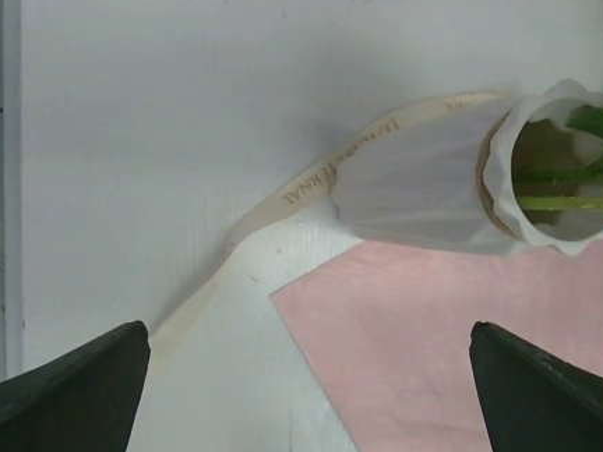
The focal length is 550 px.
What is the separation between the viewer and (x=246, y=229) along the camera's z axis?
17.07 inches

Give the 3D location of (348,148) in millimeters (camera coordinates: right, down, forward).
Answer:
(38, -62, 450)

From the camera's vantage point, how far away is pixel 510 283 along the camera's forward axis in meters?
0.48

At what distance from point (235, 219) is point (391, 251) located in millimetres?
133

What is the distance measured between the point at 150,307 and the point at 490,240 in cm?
27.0

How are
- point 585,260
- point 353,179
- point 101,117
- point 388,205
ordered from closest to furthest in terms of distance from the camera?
point 388,205, point 353,179, point 101,117, point 585,260

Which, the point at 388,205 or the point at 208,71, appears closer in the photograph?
the point at 388,205

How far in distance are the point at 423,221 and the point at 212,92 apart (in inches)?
8.56

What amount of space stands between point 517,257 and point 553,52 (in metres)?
0.18

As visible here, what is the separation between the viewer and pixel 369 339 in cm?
45.6

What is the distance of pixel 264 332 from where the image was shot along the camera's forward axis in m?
0.44

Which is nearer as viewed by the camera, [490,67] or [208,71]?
[208,71]

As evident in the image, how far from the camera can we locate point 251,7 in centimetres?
43.6

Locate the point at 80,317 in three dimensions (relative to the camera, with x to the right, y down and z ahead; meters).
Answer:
(-0.168, 0.070, 0.413)

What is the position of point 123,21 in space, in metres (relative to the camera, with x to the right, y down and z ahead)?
(-0.131, -0.150, 0.418)

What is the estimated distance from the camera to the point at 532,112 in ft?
0.72

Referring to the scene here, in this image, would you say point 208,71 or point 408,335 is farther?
point 408,335

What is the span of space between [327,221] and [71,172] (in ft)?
0.65

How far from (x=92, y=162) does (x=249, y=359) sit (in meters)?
0.19

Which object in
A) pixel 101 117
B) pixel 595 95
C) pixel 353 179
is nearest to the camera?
pixel 595 95

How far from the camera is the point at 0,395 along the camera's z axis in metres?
0.09

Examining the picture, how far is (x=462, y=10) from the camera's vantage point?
1.542ft

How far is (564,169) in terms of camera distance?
0.25 meters
